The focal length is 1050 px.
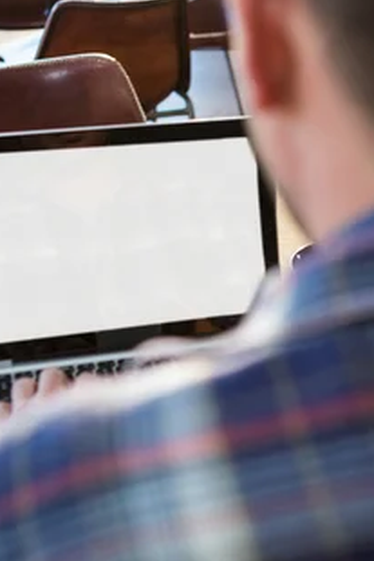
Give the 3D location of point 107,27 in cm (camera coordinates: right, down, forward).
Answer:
(-25, -80, 329)

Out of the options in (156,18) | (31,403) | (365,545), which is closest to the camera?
(365,545)

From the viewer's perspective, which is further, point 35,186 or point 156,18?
point 156,18

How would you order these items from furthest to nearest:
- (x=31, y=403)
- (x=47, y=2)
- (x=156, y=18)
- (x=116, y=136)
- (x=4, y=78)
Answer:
(x=47, y=2) > (x=156, y=18) > (x=4, y=78) > (x=116, y=136) > (x=31, y=403)

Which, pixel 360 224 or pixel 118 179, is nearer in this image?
pixel 360 224

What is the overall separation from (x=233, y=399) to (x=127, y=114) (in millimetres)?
1740

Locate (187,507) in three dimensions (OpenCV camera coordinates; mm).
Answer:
(0, 87, 405)

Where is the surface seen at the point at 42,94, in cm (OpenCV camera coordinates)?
(-29, -37, 207)

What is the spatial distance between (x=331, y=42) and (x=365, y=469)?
197 mm

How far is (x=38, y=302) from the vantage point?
4.21 feet

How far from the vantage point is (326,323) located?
1.35 ft

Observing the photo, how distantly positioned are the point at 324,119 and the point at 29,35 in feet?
18.9

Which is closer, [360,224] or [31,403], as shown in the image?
[360,224]

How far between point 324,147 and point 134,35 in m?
2.98

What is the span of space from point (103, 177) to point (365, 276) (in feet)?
3.08

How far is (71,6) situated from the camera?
3.19 m

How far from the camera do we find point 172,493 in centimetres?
41

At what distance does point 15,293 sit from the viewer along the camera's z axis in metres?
1.28

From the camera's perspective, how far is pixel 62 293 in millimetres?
1294

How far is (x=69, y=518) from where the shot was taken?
1.36 feet

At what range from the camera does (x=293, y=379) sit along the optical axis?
407 mm

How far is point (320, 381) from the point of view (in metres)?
0.40

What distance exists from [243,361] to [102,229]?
3.00 ft
